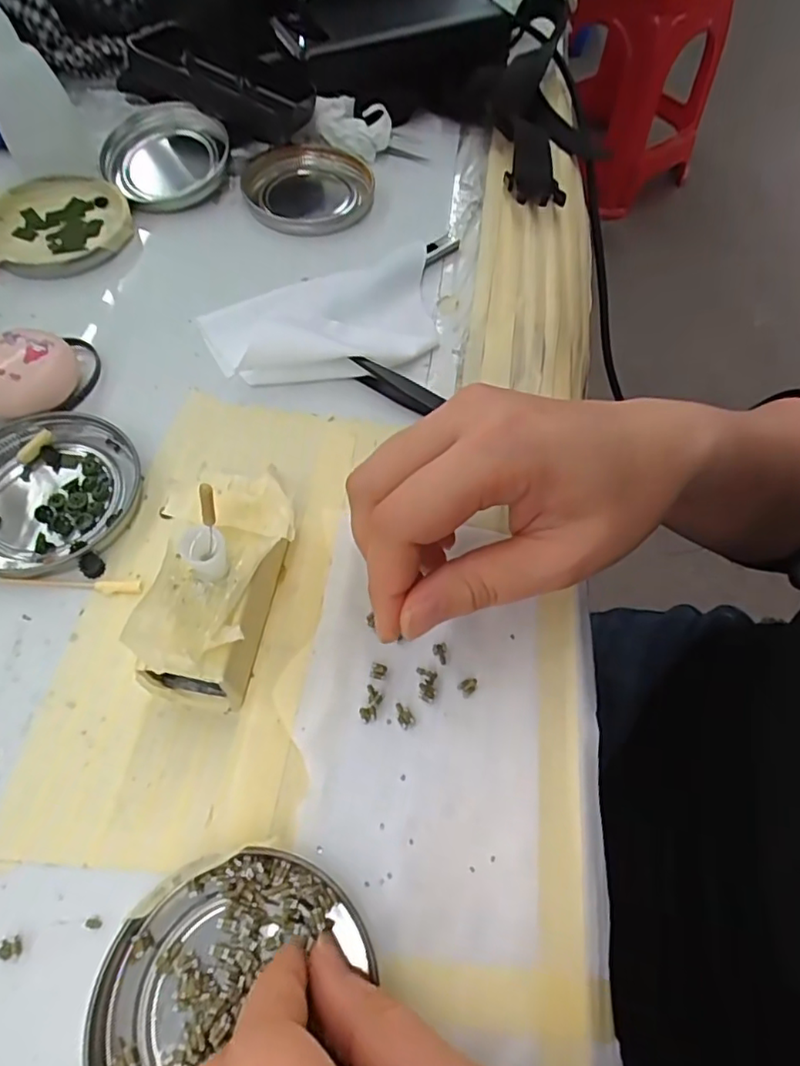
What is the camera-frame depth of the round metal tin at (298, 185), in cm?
36.7
